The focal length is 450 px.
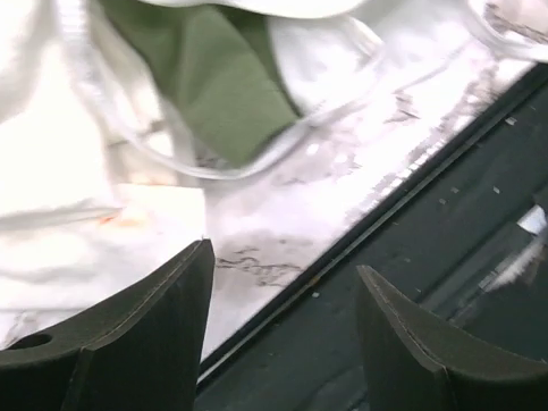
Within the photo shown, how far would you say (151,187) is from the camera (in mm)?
189

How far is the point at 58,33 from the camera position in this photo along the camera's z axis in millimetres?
164

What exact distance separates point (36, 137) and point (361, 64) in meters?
0.13

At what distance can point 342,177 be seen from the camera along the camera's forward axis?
21.6cm

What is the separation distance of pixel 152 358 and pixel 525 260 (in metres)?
0.21

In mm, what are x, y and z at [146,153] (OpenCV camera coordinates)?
(-52, -21, 185)

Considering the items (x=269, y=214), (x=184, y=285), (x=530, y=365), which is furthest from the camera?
(x=269, y=214)

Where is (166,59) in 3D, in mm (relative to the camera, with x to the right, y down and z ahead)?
(-42, -57, 179)

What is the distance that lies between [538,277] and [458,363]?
0.20 meters

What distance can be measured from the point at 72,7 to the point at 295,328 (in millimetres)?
161

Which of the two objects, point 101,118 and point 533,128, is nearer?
point 101,118

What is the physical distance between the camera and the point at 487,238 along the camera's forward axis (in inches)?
9.02

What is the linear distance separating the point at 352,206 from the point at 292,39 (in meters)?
0.08

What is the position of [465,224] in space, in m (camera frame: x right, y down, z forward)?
(0.101, 0.010, 0.228)

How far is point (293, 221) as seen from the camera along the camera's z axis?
214 mm

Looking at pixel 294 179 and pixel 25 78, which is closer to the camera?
pixel 25 78

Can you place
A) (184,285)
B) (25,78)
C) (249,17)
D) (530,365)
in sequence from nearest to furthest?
(530,365) < (184,285) < (25,78) < (249,17)

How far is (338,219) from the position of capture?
0.712 ft

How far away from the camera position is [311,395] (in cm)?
21.8

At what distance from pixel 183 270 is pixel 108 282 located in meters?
0.08

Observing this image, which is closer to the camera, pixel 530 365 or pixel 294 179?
pixel 530 365

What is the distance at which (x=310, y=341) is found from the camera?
0.715ft

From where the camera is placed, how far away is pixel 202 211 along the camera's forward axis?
18.8cm
